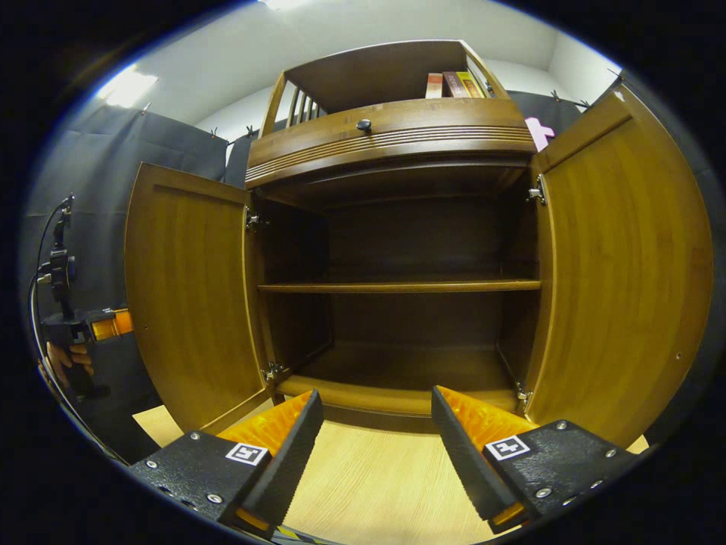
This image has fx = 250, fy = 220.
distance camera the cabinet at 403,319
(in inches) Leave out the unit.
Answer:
31.0
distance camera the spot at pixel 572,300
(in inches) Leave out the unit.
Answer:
8.6
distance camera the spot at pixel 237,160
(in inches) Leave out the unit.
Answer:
46.4
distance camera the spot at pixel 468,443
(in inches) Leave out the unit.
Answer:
2.9
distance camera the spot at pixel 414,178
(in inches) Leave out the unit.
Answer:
17.2
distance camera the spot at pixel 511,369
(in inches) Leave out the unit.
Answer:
18.0
